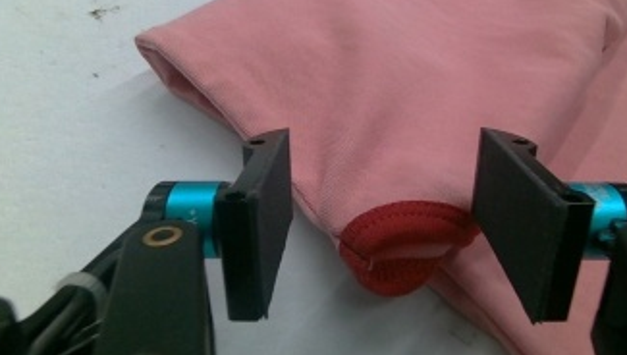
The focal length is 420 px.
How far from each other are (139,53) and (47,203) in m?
0.075

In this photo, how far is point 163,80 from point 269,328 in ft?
0.344

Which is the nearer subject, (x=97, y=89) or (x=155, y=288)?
(x=155, y=288)

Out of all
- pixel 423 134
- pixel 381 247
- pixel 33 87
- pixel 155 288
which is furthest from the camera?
pixel 33 87

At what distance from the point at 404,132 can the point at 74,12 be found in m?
0.162

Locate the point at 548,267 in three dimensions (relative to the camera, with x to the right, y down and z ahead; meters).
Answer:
(0.040, 0.015, 0.068)

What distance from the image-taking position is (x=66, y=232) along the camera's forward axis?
0.128 meters

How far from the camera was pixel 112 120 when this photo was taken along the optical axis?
0.509 ft

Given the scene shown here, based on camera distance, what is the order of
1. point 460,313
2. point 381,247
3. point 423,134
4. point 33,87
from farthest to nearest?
point 33,87 > point 423,134 > point 460,313 > point 381,247

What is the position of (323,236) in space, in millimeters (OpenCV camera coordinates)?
(3, 16, 114)

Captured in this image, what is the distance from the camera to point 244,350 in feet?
0.358

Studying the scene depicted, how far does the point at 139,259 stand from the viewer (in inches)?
2.56

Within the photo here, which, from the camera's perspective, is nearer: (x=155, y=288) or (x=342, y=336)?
(x=155, y=288)

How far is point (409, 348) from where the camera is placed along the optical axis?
109 millimetres

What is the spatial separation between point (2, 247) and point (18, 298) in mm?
18

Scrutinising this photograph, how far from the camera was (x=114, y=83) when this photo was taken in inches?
6.58

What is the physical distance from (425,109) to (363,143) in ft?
0.105

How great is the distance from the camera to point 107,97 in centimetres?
16.2

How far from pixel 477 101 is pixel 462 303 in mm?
80

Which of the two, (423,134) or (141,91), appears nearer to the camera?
(423,134)

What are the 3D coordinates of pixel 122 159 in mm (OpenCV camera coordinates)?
(-63, -6, 145)

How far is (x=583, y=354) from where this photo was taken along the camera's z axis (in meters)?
0.099

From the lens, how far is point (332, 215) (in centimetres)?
10.6
